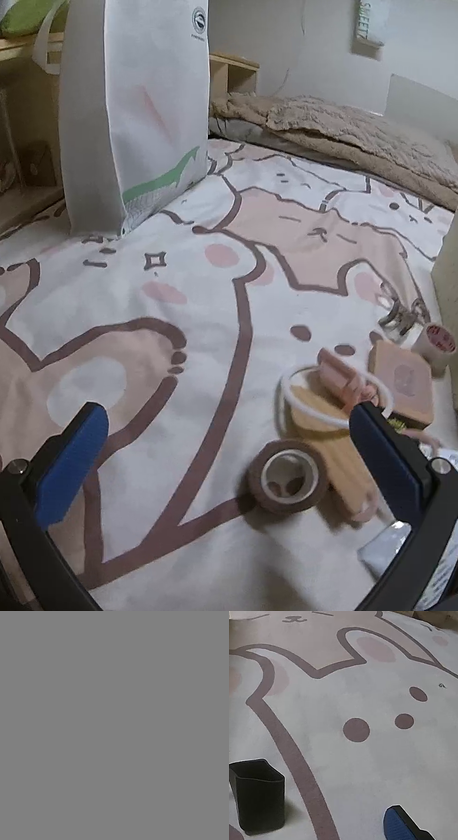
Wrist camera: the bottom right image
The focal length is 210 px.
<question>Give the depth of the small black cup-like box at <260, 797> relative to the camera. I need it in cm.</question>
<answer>about 8.9 cm</answer>
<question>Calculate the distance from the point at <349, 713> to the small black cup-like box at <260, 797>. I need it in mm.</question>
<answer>about 95 mm</answer>
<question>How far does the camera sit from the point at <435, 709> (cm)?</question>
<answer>about 18.9 cm</answer>
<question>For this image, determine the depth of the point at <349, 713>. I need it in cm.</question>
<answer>about 16.3 cm</answer>
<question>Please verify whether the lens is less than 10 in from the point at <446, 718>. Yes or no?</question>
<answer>yes</answer>
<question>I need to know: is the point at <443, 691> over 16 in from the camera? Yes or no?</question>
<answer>no</answer>
